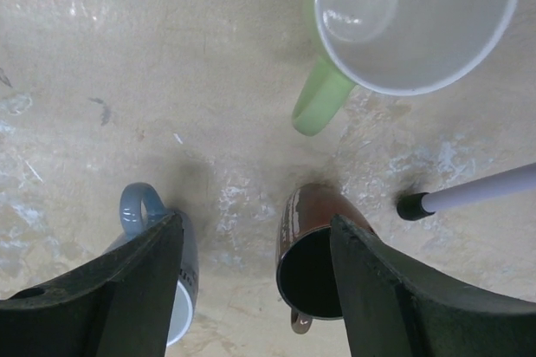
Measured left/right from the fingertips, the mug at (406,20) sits 9.5 cm right.
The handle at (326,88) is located 8.0 cm from the end effector's fingertips.
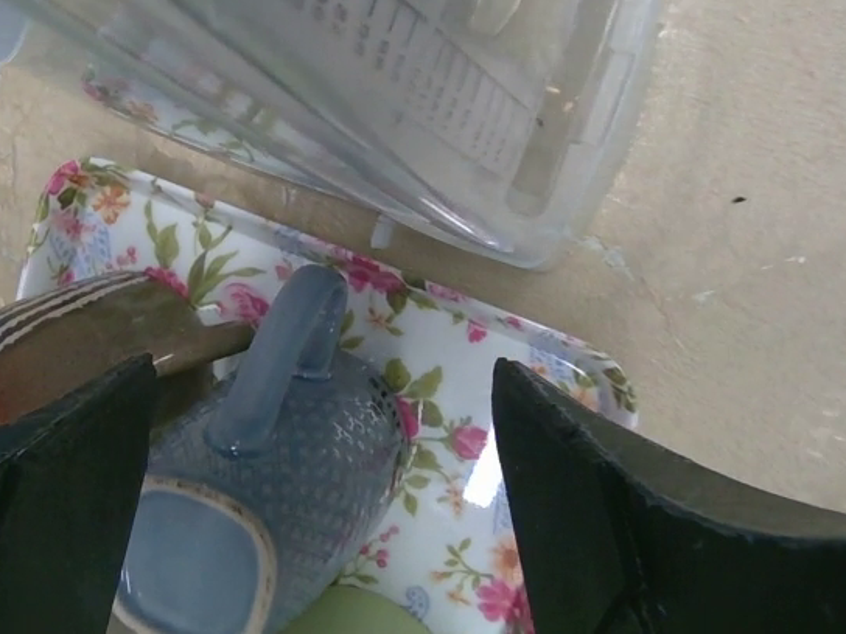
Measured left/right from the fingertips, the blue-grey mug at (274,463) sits 1.3 cm left.
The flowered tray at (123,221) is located 13.1 cm from the end effector's fingertips.
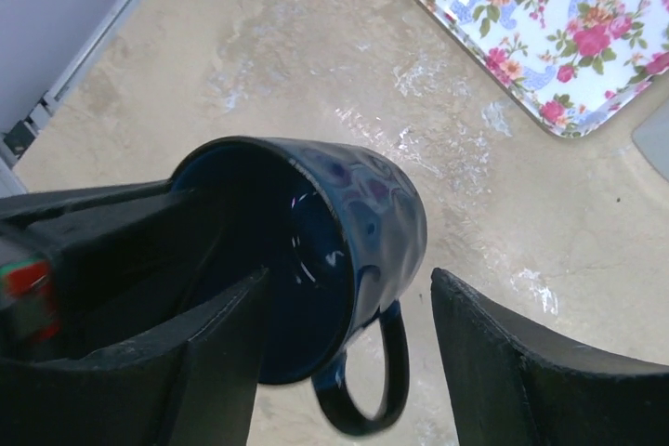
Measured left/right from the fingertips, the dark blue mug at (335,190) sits 0.3 cm left.
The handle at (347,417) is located 4.1 cm from the end effector's fingertips.
